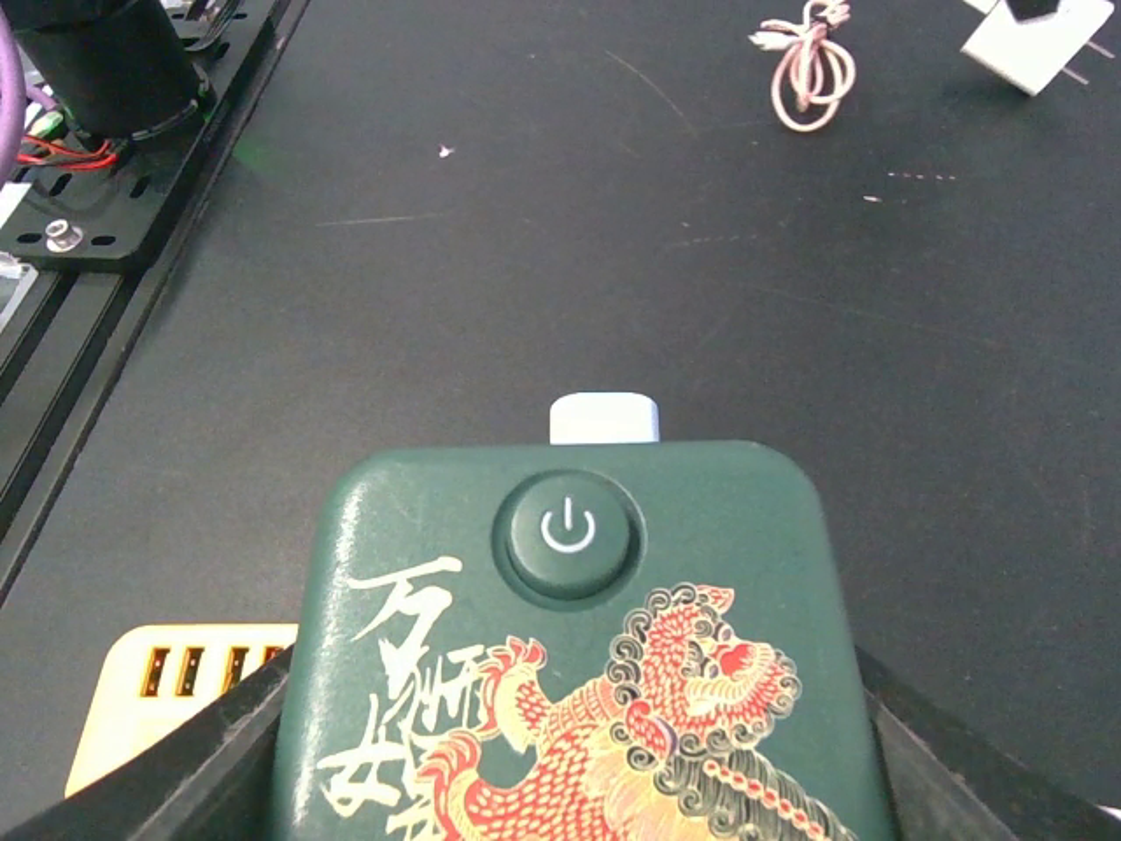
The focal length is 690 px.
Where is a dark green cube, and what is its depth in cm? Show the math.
Position in the image: (570, 649)
Edge pixels: (296, 641), (850, 641)
Size in pixels = 850 - 296 = 554 px
Physical size ≈ 5.7 cm
Distance from the camera = focal length * physical size / size in pixels = 690 * 5.7 / 554 = 7.1 cm
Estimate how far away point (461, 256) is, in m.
0.299
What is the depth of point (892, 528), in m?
0.225
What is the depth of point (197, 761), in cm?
6.1
